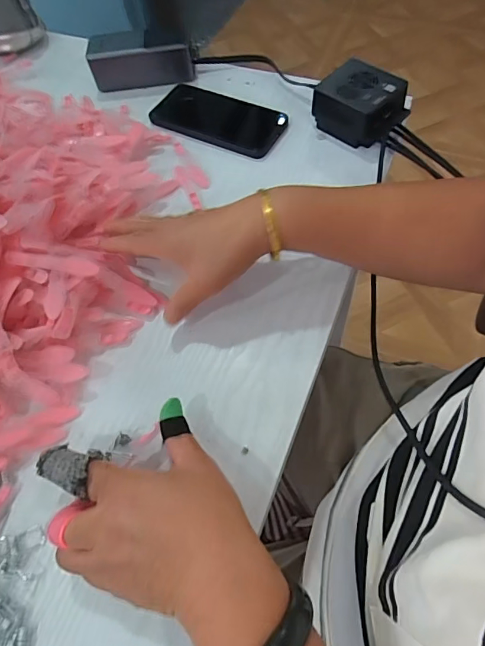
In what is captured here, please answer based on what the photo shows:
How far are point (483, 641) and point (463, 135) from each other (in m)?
1.846

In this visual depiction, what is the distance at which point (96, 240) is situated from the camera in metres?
0.413

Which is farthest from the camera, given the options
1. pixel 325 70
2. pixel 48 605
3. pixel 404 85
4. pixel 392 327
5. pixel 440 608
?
pixel 325 70

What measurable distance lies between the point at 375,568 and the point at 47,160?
453mm

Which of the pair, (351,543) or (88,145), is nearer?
(351,543)

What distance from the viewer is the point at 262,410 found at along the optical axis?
35.3 centimetres

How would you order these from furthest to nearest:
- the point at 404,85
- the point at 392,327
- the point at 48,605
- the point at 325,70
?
1. the point at 325,70
2. the point at 392,327
3. the point at 404,85
4. the point at 48,605

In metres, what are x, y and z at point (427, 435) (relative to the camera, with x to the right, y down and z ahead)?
(0.133, 0.079, 0.324)

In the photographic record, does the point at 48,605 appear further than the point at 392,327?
No

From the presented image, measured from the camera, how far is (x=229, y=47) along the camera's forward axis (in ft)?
6.655

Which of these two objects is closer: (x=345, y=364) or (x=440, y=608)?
(x=440, y=608)

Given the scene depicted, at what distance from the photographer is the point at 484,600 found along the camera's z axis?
0.204 m

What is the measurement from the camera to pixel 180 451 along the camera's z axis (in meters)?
0.304

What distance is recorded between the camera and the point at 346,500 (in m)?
0.395

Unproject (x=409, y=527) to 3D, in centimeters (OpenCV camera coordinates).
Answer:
(10.3, 12.4, 28.3)

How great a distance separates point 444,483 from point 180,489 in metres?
0.160

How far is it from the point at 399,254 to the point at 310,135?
0.225m

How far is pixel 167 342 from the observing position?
383 mm

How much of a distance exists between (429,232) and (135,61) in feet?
1.408

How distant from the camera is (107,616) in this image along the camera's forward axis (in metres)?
0.300

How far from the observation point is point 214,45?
1.981 meters

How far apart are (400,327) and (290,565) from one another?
0.815m

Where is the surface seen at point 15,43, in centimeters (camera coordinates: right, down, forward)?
(-32.6, -40.4, 61.1)
